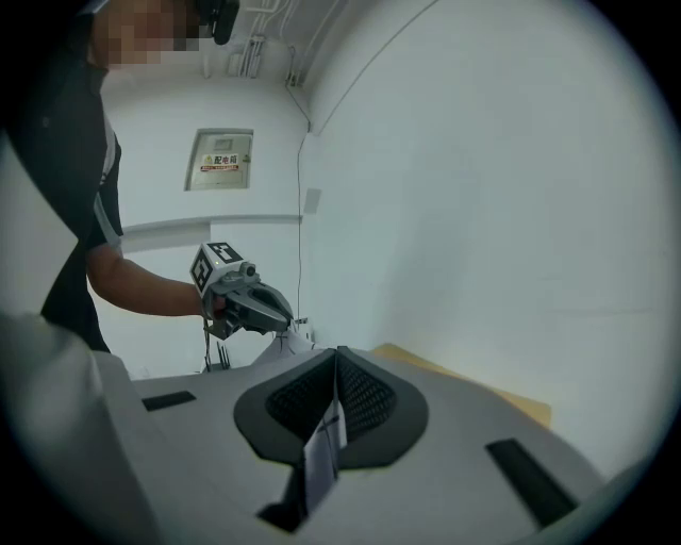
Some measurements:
From the viewpoint of this photo, pixel (393, 276) is 0.558 m away.
Pixel (237, 348) has a depth from the camera of 0.959 m.
Looking at pixel (360, 208) and pixel (450, 170), the camera sits closer to pixel (450, 170).
From the lens, pixel (350, 144) is about 0.660 m away.
Of pixel (355, 265) and pixel (383, 231), the one in front from the camera's view is pixel (383, 231).
